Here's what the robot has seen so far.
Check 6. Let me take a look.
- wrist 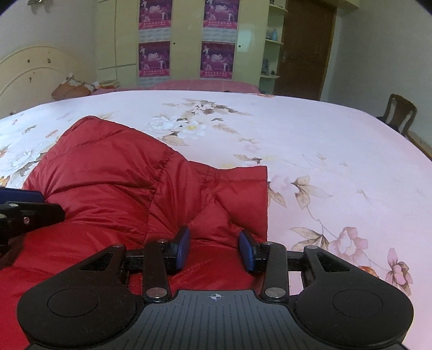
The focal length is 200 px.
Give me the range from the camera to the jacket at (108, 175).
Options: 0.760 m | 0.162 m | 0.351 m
0.162 m
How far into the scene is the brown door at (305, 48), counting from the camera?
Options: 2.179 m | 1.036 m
2.179 m
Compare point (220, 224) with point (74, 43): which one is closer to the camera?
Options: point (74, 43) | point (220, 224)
point (220, 224)
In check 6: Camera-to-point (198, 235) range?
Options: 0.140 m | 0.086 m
0.140 m
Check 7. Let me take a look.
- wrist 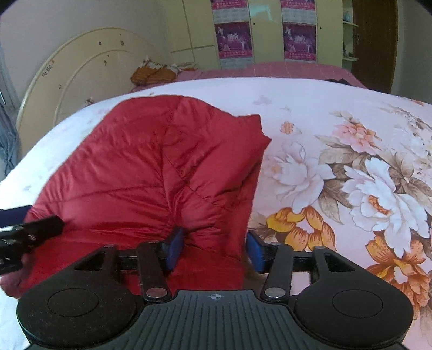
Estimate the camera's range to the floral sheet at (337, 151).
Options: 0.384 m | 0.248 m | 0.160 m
0.248 m
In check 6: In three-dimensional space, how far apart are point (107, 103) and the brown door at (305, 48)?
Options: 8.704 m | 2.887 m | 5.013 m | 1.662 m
2.887 m
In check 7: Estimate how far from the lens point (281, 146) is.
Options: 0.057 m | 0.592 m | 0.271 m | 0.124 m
0.271 m
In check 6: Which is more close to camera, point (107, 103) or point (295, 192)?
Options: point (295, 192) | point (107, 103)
point (295, 192)
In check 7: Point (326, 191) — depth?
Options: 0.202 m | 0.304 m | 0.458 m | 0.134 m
0.202 m
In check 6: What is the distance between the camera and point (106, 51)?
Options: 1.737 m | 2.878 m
1.737 m
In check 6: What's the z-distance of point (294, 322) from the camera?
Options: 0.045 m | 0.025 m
0.045 m
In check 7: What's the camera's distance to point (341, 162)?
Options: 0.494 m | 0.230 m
0.230 m
